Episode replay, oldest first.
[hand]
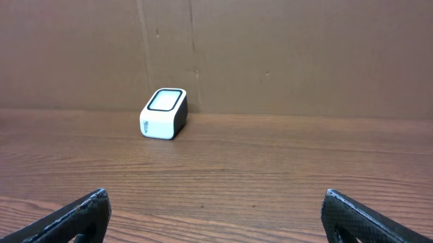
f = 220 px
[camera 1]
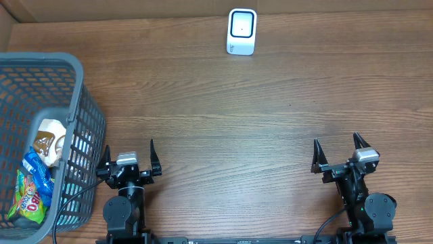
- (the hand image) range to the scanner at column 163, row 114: 507mm.
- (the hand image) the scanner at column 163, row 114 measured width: 119mm.
